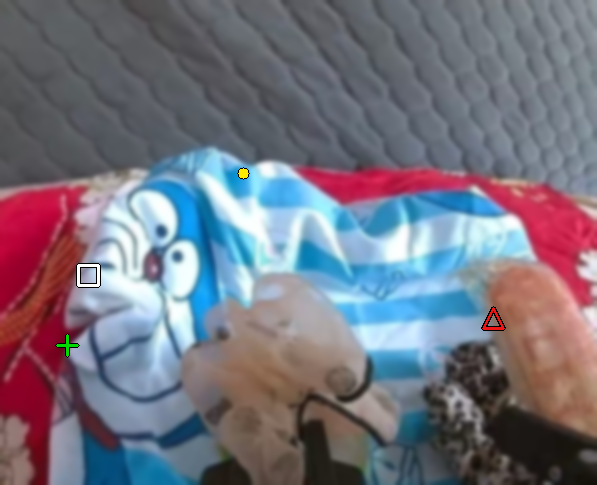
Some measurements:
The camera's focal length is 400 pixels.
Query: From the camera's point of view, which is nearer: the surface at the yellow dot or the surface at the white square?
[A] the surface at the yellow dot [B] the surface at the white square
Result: B
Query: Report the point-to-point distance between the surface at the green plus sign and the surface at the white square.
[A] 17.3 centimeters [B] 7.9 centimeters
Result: B
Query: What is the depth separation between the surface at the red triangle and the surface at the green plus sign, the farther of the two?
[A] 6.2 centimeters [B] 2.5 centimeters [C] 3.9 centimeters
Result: A
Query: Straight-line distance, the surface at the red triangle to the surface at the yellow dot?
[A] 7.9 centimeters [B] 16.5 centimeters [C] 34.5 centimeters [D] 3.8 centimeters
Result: B
